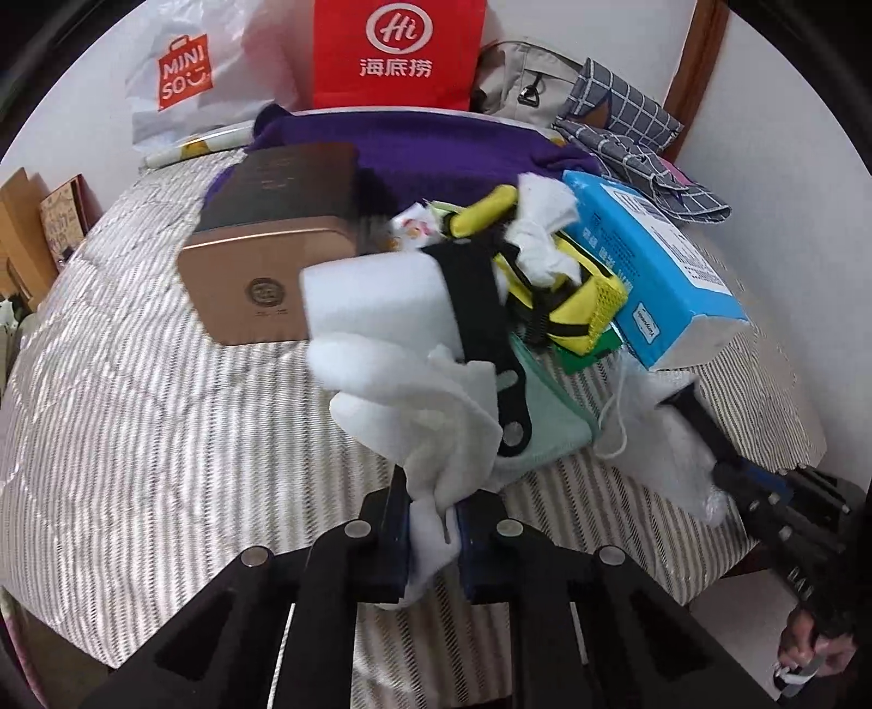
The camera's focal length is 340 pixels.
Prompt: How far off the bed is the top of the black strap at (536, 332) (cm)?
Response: 3.5

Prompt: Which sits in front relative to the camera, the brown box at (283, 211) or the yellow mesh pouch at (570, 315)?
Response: brown box

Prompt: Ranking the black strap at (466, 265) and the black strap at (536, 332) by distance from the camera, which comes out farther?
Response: black strap at (536, 332)

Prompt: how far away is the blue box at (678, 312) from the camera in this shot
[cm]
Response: 14.1

